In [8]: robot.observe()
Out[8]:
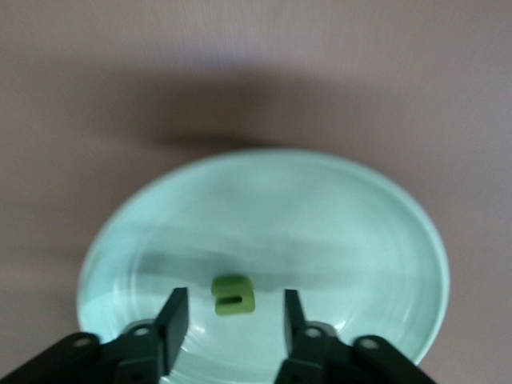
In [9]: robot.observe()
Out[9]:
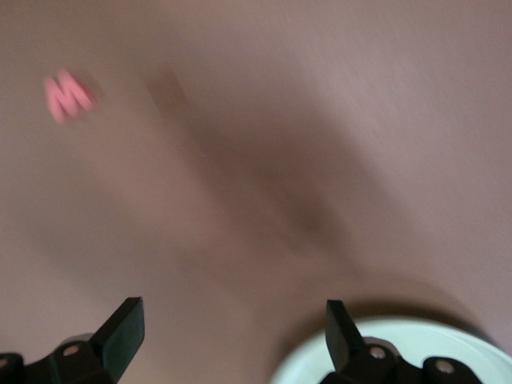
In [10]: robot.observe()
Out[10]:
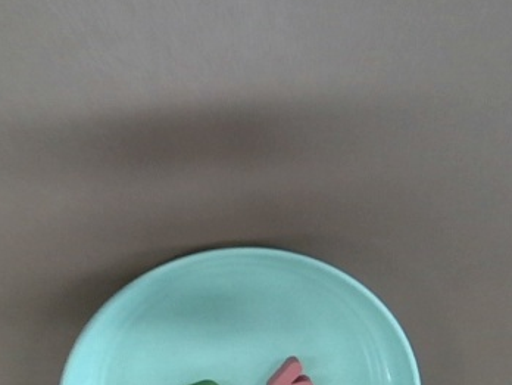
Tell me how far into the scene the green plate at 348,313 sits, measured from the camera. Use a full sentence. The camera is separated from the green plate at 348,313 by 316 millimetres.
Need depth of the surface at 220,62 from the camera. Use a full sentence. In camera coordinates, the surface at 220,62 has a depth of 292 millimetres.
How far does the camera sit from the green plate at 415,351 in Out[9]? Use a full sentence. The camera is separated from the green plate at 415,351 in Out[9] by 231 millimetres.
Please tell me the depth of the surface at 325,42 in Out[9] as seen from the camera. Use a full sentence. The surface at 325,42 in Out[9] appears at a camera distance of 194 millimetres.
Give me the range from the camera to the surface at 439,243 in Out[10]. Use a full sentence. The camera sees the surface at 439,243 in Out[10] at a depth of 323 millimetres.
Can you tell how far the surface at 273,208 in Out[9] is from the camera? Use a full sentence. From where the picture was taken, the surface at 273,208 in Out[9] is about 228 millimetres away.
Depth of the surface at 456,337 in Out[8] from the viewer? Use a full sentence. The distance between the lens and the surface at 456,337 in Out[8] is 219 millimetres.
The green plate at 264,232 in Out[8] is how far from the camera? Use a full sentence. The estimated depth of the green plate at 264,232 in Out[8] from the camera is 174 millimetres.
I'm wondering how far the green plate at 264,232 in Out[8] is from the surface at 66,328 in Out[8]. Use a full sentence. The real-world distance between the surface at 66,328 in Out[8] and the green plate at 264,232 in Out[8] is approximately 146 millimetres.
